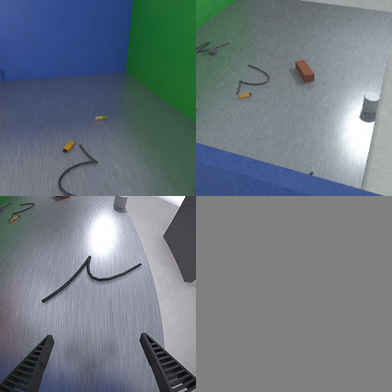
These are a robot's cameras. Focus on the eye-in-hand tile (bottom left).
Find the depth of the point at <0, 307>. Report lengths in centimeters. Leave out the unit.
17.7
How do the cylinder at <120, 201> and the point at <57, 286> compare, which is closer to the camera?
point at <57, 286>
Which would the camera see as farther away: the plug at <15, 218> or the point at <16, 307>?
plug at <15, 218>
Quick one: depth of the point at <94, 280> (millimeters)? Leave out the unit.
220
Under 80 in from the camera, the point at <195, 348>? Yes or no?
yes
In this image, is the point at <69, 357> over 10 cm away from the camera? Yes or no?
yes
